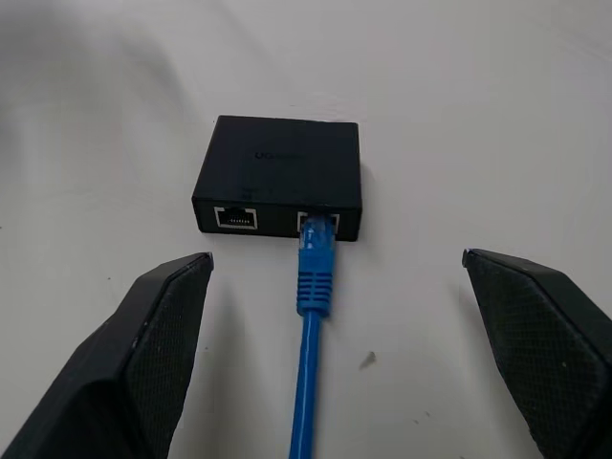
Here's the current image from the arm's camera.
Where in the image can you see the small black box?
column 280, row 176
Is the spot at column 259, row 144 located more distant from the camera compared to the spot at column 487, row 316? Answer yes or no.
Yes
